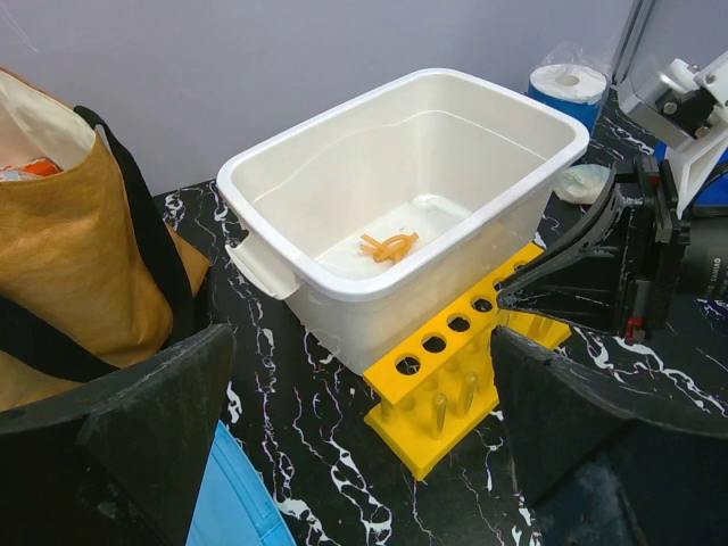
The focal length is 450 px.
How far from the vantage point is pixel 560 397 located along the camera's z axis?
3.82 inches

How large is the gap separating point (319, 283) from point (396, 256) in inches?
9.66

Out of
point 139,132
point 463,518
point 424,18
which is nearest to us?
point 463,518

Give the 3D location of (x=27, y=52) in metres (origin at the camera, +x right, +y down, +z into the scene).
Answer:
(-0.393, -0.261, 0.512)

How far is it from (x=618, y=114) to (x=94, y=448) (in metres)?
0.920

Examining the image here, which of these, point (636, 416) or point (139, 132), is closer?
point (636, 416)

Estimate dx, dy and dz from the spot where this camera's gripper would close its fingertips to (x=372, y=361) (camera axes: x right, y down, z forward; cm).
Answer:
(0.9, 6.4, 29.0)

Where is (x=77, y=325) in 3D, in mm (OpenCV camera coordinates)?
(-233, 39, 356)

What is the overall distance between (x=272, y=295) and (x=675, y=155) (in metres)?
0.285

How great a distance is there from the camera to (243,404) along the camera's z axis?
45.8cm

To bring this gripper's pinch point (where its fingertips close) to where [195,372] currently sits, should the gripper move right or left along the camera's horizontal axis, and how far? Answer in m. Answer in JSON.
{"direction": "left", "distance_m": 0.043}

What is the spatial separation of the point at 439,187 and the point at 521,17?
361 millimetres

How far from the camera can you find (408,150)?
1.926ft

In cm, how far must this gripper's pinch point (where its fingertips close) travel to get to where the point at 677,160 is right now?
20.0

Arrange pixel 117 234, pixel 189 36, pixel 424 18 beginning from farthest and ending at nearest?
1. pixel 424 18
2. pixel 189 36
3. pixel 117 234

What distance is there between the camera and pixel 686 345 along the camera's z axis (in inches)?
18.58

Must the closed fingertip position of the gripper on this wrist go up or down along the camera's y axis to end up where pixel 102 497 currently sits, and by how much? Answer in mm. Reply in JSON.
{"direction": "down", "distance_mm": 19}

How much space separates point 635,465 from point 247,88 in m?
0.683

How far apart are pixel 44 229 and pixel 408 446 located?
33.6 centimetres

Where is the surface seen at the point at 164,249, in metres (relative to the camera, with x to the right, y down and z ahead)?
(-0.187, -0.026, 0.411)

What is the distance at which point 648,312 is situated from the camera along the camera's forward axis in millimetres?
263

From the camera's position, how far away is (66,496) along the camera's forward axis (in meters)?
0.067

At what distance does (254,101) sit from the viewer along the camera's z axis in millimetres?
662

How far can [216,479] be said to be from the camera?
400 mm

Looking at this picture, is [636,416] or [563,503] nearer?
[636,416]

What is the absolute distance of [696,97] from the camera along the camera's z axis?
0.203 m

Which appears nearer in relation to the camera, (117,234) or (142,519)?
(142,519)
